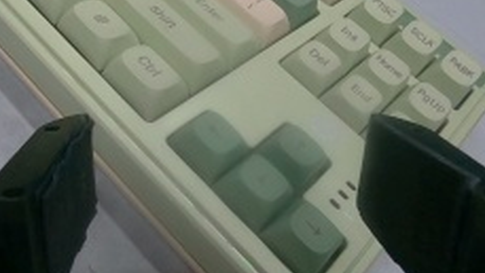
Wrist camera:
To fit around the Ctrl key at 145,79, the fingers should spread 22 millimetres.
